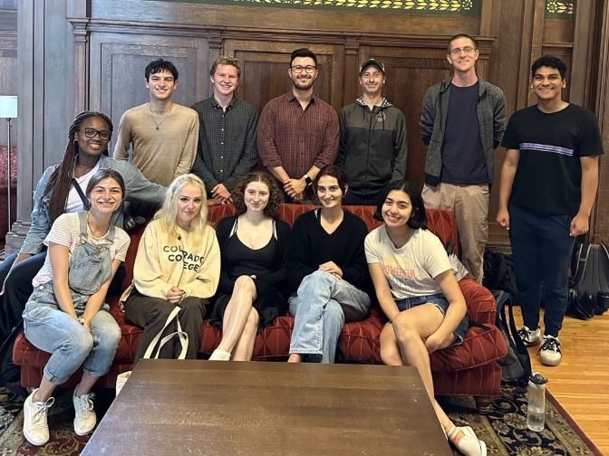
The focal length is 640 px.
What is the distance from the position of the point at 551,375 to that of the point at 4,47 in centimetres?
546

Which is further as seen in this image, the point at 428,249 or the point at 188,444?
the point at 428,249

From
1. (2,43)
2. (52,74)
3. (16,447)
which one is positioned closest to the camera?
(16,447)

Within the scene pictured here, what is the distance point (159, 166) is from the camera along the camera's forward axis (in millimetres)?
3389

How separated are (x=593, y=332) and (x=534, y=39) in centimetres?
209

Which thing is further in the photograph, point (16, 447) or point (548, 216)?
point (548, 216)

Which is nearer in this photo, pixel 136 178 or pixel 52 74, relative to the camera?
pixel 136 178

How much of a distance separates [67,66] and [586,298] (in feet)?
12.7

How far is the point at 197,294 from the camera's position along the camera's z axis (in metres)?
2.80

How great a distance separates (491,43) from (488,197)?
57.9 inches

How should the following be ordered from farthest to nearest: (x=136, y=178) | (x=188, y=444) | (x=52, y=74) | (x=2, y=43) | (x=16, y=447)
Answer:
(x=2, y=43)
(x=52, y=74)
(x=136, y=178)
(x=16, y=447)
(x=188, y=444)

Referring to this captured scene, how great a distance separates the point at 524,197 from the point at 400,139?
2.40ft

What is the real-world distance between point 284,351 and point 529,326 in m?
1.63

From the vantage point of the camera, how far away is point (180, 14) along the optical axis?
443 centimetres

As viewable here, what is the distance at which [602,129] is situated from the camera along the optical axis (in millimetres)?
4526

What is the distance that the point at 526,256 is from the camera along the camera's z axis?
3.43 m

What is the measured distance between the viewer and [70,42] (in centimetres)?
444

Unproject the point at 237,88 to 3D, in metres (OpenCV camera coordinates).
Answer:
(-0.46, -0.98, 4.45)

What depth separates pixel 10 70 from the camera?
598cm

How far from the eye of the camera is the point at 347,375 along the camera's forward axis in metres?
2.07

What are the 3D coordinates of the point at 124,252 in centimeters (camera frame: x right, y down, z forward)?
(-78, 11, 277)

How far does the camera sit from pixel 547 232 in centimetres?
333

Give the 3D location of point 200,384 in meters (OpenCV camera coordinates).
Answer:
(-0.31, 0.48, 1.94)
